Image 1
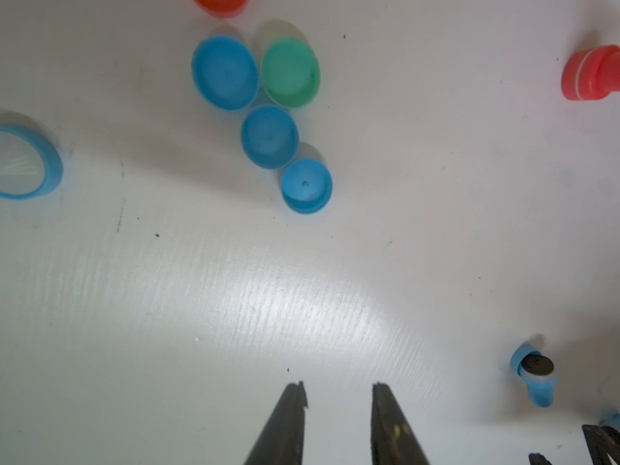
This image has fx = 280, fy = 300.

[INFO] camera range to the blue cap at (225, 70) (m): 0.125
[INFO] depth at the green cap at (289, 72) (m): 0.129
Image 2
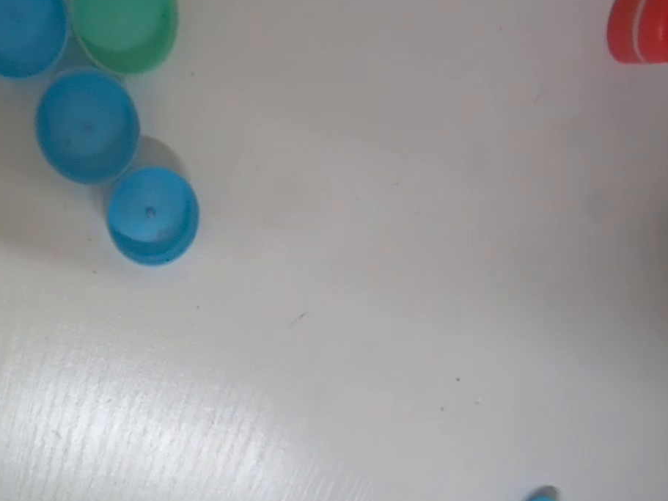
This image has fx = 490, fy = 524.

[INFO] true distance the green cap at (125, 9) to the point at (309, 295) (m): 0.097
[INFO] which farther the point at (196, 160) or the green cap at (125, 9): point at (196, 160)
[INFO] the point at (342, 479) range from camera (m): 0.199
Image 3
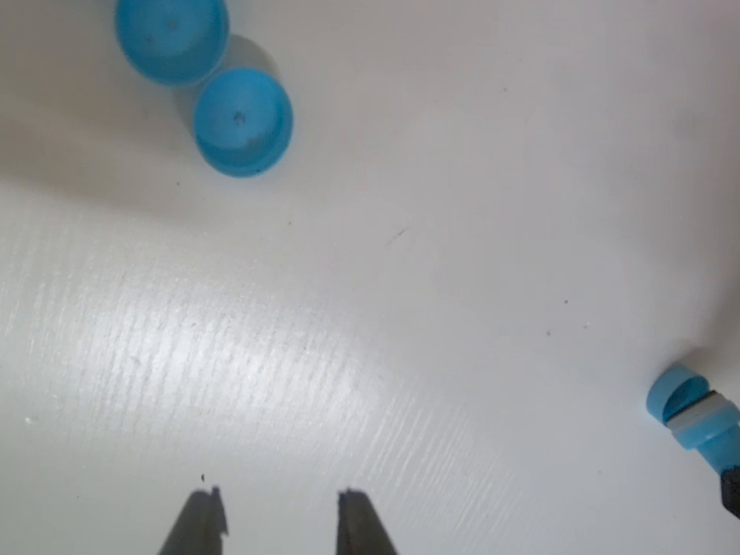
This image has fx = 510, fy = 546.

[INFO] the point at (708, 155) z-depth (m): 0.211
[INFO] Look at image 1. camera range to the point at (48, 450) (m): 0.167
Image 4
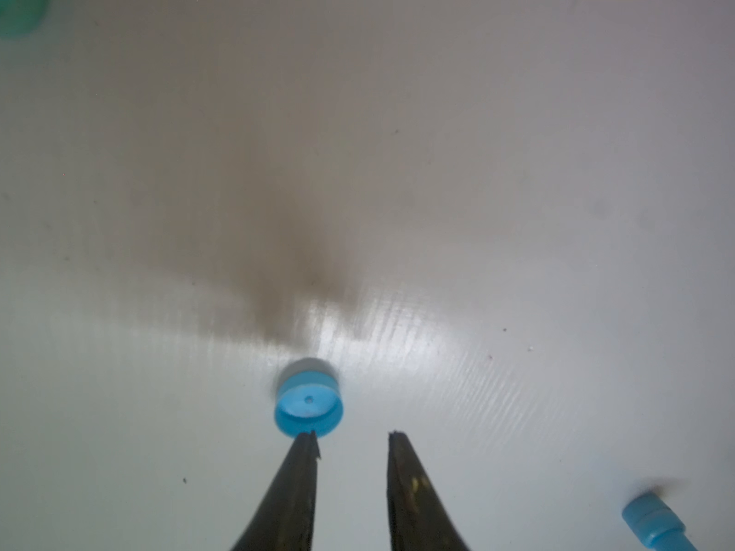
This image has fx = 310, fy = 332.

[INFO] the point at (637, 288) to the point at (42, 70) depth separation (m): 0.063
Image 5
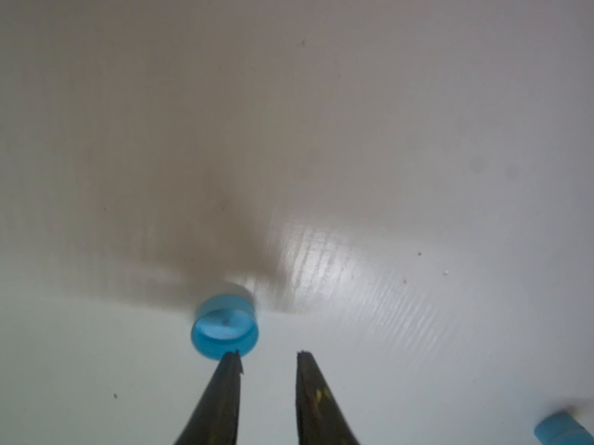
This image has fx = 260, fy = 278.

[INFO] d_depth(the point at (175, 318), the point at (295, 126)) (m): 0.021
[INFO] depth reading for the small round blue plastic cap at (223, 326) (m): 0.101
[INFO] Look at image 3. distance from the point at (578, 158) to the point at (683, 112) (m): 0.045
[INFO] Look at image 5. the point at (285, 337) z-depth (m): 0.115
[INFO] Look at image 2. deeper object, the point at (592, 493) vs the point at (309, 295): point at (592, 493)
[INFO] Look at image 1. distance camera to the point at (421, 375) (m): 0.209
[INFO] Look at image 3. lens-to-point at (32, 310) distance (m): 0.122
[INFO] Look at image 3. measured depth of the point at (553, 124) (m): 0.174
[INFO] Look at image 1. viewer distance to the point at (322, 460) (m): 0.215
